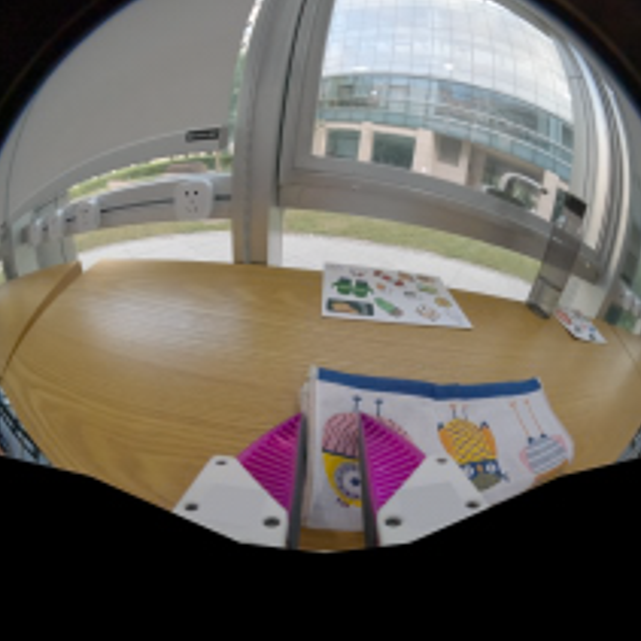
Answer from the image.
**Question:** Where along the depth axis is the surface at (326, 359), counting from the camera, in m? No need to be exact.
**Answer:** Estimated at 0.26 meters.

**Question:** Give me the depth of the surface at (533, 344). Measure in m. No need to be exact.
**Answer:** The depth is 0.31 meters.

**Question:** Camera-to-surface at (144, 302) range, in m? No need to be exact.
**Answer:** The depth is 0.31 meters.

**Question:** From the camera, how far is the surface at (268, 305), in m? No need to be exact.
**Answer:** It's roughly 0.33 meters from the lens.

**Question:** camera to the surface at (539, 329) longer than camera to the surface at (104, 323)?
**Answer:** Yes.

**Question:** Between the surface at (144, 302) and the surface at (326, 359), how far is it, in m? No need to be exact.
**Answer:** About 0.26 meters, straight-line.

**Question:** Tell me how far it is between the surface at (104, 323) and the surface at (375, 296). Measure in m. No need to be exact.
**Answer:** Roughly 0.38 meters.

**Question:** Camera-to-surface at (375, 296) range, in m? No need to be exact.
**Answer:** I'd say 0.37 meters.

